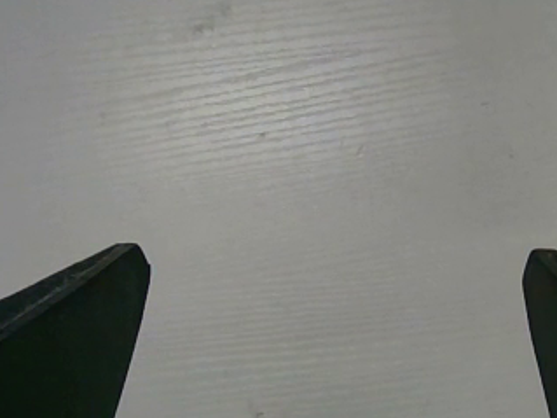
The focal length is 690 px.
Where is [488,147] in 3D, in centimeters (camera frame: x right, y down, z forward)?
(9.4, -2.7, 29.8)

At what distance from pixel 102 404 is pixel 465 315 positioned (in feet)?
0.645

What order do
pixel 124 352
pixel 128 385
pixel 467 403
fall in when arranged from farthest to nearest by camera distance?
pixel 128 385 → pixel 467 403 → pixel 124 352

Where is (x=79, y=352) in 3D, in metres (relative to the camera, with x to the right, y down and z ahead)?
(-0.034, 0.024, 0.122)

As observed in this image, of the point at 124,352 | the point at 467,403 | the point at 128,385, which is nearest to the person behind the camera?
the point at 124,352

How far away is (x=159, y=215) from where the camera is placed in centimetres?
32.0

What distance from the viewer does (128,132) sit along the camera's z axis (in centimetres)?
32.6

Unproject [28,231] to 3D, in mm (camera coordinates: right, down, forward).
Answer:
(-114, 10, 329)

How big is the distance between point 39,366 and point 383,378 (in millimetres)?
211

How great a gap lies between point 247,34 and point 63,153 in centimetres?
10.2

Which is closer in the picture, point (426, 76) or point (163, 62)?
point (426, 76)

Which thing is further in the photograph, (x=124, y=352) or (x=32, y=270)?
(x=32, y=270)

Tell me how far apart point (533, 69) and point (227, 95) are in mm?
141

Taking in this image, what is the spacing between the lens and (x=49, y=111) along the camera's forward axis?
0.333m

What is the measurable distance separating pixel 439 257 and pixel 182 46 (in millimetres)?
154

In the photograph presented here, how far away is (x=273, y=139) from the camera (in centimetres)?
31.4

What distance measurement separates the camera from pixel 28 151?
333 mm

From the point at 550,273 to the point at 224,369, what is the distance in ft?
0.669

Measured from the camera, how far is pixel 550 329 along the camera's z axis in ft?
0.420

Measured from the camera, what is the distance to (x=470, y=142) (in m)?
0.299

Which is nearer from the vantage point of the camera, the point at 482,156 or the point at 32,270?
the point at 482,156

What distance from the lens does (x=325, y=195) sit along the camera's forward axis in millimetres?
308

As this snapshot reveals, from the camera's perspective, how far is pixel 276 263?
30.9 centimetres
